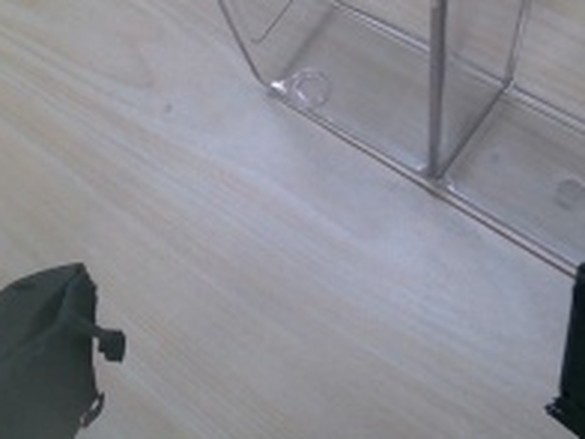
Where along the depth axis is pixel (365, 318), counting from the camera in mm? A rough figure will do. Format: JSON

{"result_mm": 224}

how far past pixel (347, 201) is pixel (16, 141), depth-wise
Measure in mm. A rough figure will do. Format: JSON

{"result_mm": 41}

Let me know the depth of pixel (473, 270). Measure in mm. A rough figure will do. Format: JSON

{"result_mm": 221}

